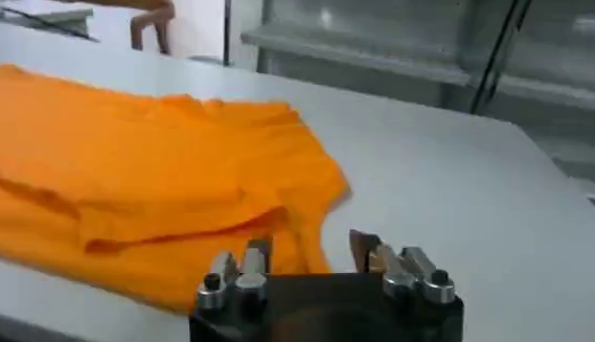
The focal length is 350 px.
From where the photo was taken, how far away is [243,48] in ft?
4.767

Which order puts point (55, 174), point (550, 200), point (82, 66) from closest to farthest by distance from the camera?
point (55, 174) < point (550, 200) < point (82, 66)

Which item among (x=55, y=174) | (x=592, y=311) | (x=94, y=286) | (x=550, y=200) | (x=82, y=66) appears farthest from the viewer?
(x=82, y=66)

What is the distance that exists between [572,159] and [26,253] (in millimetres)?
1706

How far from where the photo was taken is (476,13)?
1440 millimetres

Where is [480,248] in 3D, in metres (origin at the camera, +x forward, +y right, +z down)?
(0.327, 0.176, 0.074)

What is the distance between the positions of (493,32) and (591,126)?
0.542m

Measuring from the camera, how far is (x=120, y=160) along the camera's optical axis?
0.371 m

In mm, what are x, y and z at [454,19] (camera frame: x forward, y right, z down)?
(1492, 688, -664)

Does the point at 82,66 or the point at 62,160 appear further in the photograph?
the point at 82,66

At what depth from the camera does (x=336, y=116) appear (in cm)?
57.3

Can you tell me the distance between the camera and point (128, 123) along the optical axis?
448mm

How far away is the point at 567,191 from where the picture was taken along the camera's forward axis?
1.478ft

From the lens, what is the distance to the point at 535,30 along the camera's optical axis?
1.166m

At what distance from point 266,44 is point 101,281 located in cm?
127.7

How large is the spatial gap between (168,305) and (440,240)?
24.6 cm

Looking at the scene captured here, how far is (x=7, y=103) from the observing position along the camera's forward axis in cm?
45.9

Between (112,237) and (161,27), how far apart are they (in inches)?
65.26

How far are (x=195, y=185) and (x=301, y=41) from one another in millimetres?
1188

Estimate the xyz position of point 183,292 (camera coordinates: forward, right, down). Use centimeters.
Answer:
(23.8, -7.8, 8.3)

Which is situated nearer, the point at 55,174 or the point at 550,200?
the point at 55,174

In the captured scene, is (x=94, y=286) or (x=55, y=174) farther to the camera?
(x=55, y=174)

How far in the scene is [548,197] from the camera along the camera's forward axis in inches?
17.01
